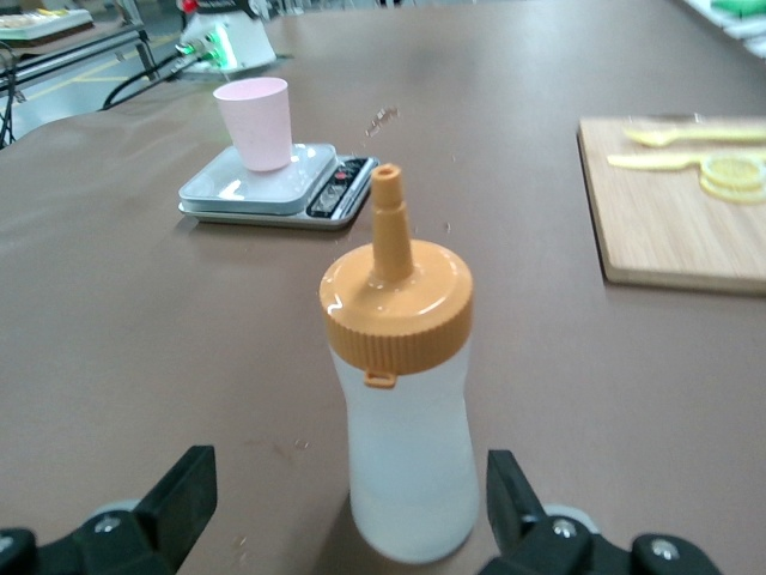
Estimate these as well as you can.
Operator: If this photo were mirrored left to right, would the cup at (254, 119) end up on the right half?
Robot: yes
Operator: If the image were rotated by 180 degrees, would the cup at (254, 119) lie to the right or left of the bottle at (407, 407)?
Robot: right
